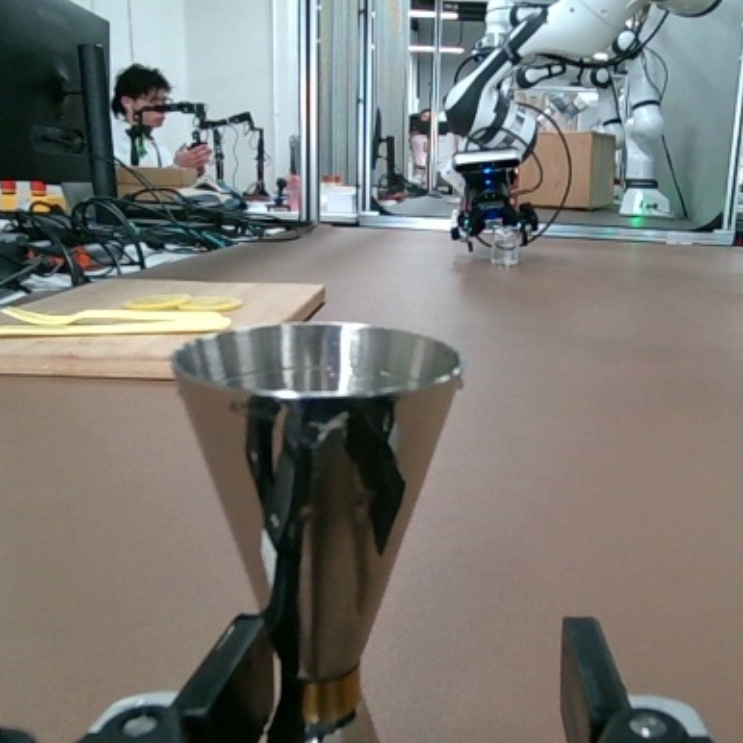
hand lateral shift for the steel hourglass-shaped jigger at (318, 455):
0.8 centimeters to the left.
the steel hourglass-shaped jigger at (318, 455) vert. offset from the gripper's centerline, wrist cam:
5.7 centimeters up.
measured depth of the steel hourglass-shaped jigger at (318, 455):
9.6 centimeters.
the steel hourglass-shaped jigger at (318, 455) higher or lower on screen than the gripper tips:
Higher.
